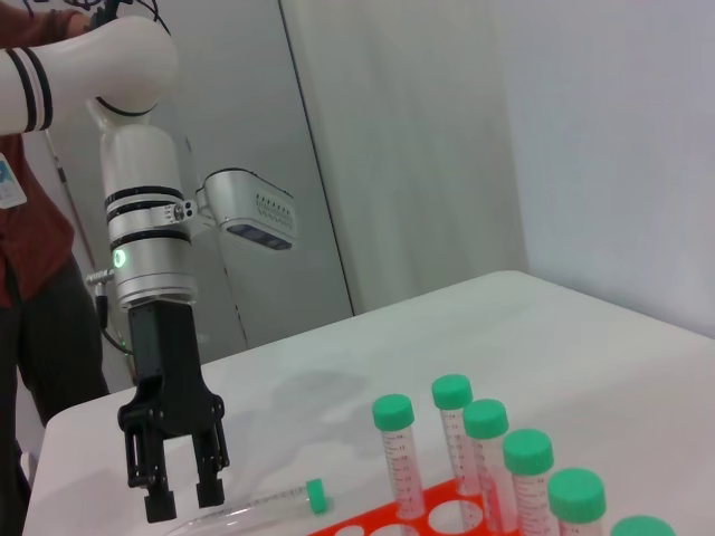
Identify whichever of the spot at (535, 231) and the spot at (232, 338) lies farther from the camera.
spot at (232, 338)
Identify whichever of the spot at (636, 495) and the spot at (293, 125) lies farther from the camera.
spot at (293, 125)
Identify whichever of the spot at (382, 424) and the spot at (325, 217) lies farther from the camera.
spot at (325, 217)
